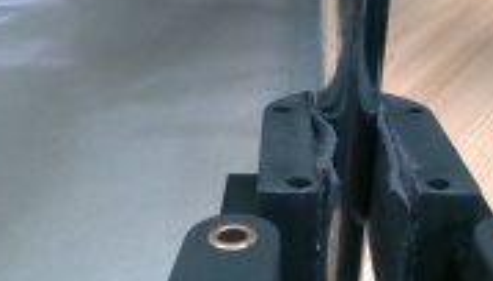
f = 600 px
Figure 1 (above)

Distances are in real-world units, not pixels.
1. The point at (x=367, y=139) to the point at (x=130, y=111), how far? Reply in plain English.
Taking depth into account, the point at (x=367, y=139) and the point at (x=130, y=111) are 23.1cm apart.
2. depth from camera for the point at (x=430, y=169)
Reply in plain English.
Seen from the camera, the point at (x=430, y=169) lies at a depth of 8.1cm.
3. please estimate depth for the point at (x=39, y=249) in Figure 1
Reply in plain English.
Measured from the camera, the point at (x=39, y=249) in Figure 1 is 23.3cm away.
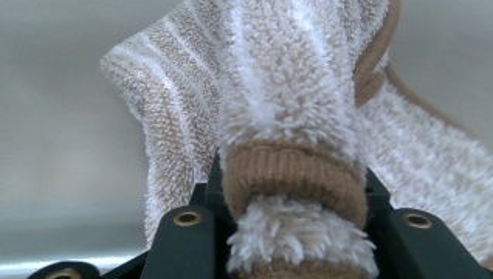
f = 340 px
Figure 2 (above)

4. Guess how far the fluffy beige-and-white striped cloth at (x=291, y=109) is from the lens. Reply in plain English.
The fluffy beige-and-white striped cloth at (x=291, y=109) has a depth from the camera of 7.6cm.
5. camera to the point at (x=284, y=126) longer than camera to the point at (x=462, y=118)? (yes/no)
No.
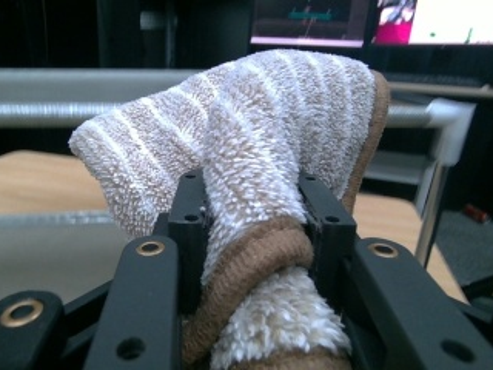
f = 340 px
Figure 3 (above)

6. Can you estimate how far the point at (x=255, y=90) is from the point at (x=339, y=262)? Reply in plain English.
distance from the point at (x=339, y=262) to the point at (x=255, y=90) is roughly 6.6cm
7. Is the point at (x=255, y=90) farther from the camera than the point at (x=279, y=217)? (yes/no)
Yes.
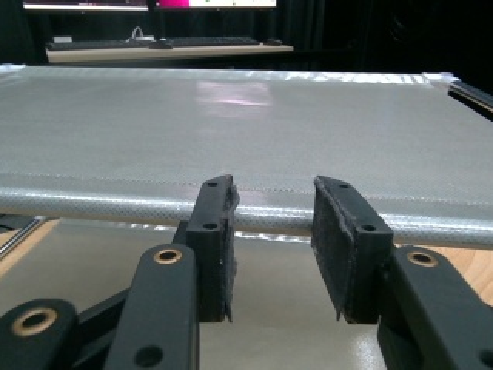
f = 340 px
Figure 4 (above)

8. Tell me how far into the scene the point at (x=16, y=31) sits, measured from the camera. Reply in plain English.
In camera coordinates, the point at (x=16, y=31) has a depth of 123.3cm.
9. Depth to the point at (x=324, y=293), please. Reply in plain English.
The scene depth at the point at (x=324, y=293) is 34.4cm.
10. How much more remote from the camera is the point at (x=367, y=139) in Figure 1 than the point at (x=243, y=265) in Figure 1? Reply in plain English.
Subtracting the depth of the point at (x=243, y=265) in Figure 1 from that of the point at (x=367, y=139) in Figure 1 gives 2.8cm.
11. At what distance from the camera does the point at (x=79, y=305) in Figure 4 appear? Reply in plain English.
The point at (x=79, y=305) in Figure 4 lies at roughly 32.2cm from the camera.
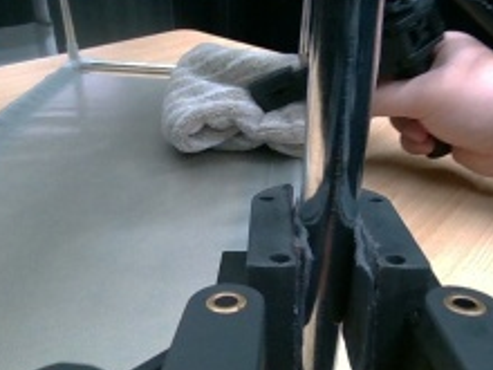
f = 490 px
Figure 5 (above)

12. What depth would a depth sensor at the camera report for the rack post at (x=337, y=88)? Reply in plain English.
The rack post at (x=337, y=88) appears at a camera distance of 8.0cm.
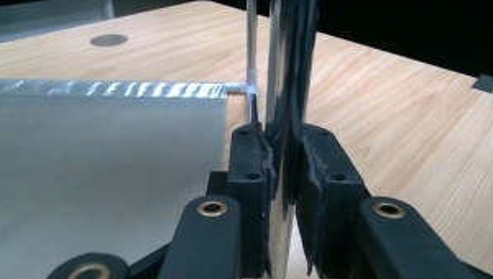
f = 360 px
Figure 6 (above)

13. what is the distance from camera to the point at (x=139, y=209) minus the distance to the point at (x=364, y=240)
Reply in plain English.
Measured from the camera, the point at (x=139, y=209) sits behind the point at (x=364, y=240) by 17.0cm.
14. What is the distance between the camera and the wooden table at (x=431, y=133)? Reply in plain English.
The z-distance from the camera to the wooden table at (x=431, y=133) is 32.6cm.
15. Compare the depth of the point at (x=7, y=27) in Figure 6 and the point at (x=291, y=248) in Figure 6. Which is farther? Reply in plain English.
Of the two, the point at (x=7, y=27) in Figure 6 and the point at (x=291, y=248) in Figure 6, the farther is the point at (x=7, y=27) in Figure 6.
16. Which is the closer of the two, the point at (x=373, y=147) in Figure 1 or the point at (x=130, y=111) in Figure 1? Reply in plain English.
Between the point at (x=130, y=111) in Figure 1 and the point at (x=373, y=147) in Figure 1, the nearer to the camera turns out to be the point at (x=373, y=147) in Figure 1.
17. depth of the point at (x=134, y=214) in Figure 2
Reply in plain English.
In camera coordinates, the point at (x=134, y=214) in Figure 2 has a depth of 13.9cm.
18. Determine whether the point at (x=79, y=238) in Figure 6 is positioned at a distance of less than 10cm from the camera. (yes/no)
No.
